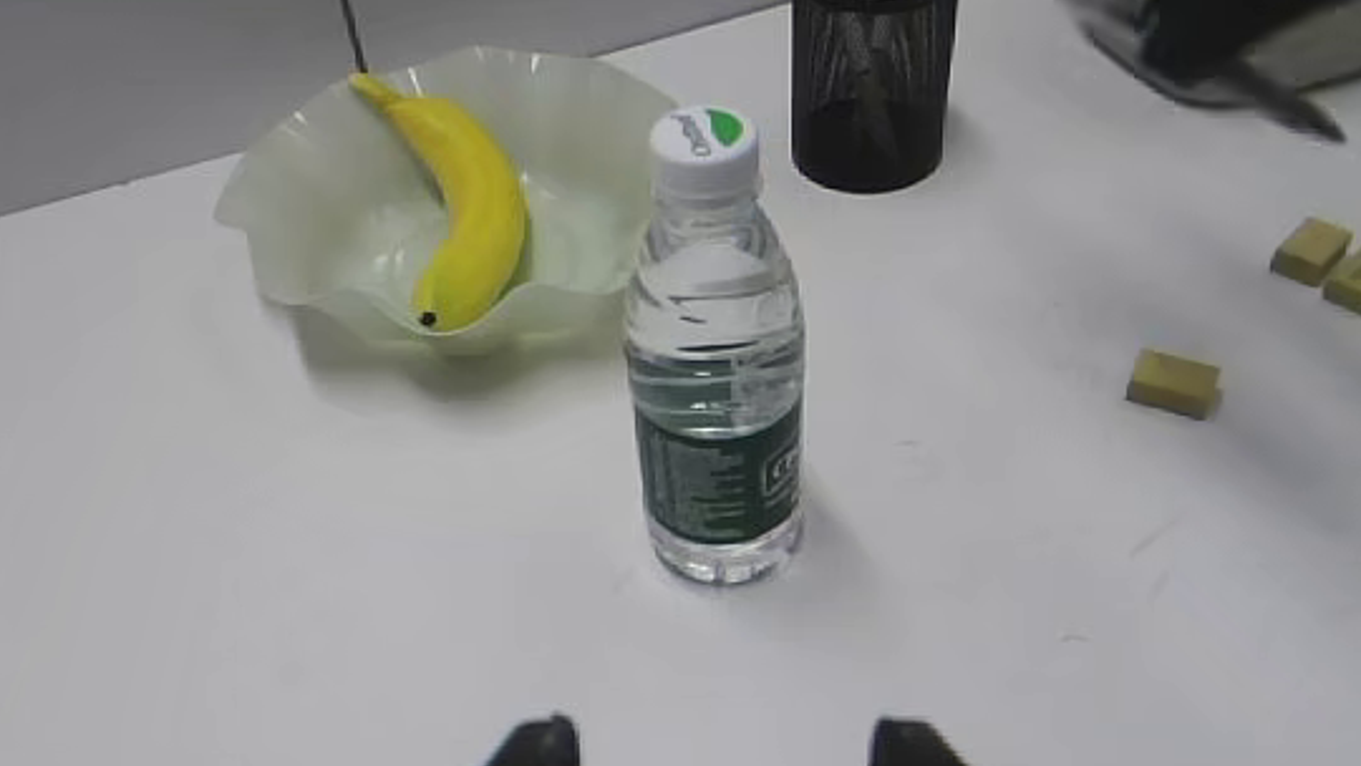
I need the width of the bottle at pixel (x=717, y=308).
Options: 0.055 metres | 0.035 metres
0.055 metres

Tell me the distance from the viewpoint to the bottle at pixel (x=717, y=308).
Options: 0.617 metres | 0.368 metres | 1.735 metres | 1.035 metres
0.368 metres

